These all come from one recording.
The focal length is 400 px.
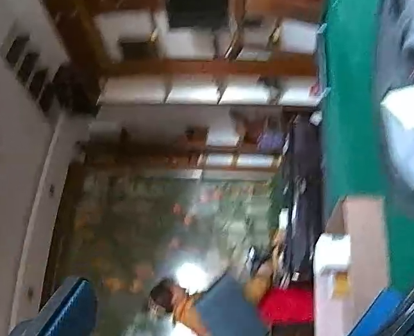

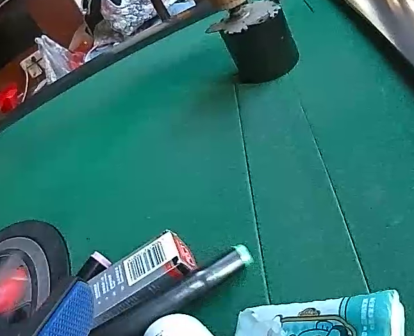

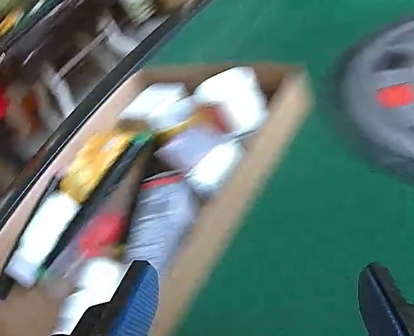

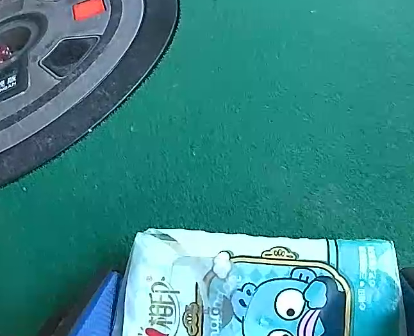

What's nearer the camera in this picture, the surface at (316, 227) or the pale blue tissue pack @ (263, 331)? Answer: That's the pale blue tissue pack @ (263, 331).
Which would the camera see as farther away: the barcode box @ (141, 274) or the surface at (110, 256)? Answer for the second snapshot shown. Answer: My answer is the surface at (110, 256).
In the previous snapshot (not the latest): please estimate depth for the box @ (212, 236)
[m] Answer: It's about 0.24 meters away.
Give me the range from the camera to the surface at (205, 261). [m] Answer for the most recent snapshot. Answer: It's roughly 0.11 meters from the lens.
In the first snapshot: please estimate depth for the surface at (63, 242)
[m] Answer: Its depth is about 3.61 meters.
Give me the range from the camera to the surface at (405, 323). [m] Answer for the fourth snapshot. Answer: 0.09 meters from the camera.
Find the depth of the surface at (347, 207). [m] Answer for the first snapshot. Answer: 0.34 meters or so.
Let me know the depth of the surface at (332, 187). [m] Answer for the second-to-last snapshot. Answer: That's 0.24 meters.
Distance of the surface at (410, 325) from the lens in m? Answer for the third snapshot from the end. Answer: Close to 0.15 meters.
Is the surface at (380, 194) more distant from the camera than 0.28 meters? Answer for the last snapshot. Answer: No.
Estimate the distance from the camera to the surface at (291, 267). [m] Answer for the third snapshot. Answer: Roughly 0.22 meters.
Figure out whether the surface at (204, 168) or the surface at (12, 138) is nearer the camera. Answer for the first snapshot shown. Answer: Pretty sure it's the surface at (12, 138).
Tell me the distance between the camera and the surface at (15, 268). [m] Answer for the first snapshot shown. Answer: Somewhere near 3.02 meters.
